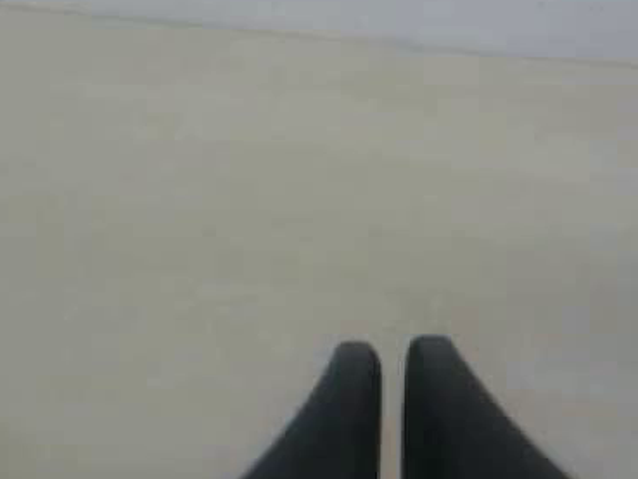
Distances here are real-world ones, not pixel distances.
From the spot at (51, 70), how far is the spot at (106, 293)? Looks like 10.5 in.
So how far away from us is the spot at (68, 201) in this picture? Approximately 19.2 in.
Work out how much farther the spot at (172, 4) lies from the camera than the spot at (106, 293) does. The spot at (172, 4) is 10.7 in farther back.
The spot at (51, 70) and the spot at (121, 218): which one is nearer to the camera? The nearer one is the spot at (121, 218).
